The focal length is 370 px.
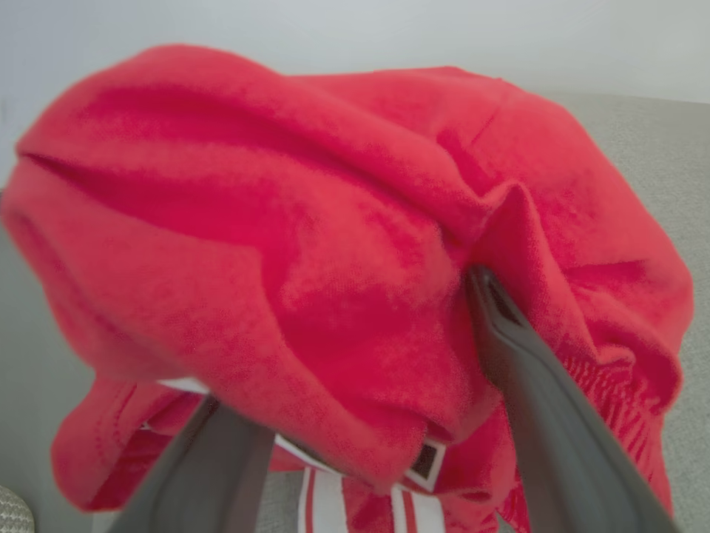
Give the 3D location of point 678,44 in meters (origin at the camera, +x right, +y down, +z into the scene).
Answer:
(0.472, -0.324, 0.493)

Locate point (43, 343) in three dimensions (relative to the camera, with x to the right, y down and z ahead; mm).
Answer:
(-377, 93, 454)

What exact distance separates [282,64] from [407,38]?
0.17 metres

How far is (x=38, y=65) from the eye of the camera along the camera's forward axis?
0.46 meters

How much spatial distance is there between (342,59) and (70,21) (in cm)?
31.8

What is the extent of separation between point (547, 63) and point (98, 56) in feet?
1.98

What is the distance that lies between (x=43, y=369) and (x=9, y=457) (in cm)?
9.5

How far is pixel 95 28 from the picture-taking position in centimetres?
43.1

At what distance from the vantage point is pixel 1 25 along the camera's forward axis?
0.41m

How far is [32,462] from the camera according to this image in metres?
0.39

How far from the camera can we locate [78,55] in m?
0.45

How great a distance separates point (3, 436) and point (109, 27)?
47.3 centimetres

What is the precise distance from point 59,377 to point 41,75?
1.234 feet

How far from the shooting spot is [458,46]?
1.620 feet

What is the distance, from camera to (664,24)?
1.557 ft

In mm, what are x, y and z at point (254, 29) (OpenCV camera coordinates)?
(-122, -290, 453)

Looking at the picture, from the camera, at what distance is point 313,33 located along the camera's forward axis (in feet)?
1.52

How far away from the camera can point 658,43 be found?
1.620 feet
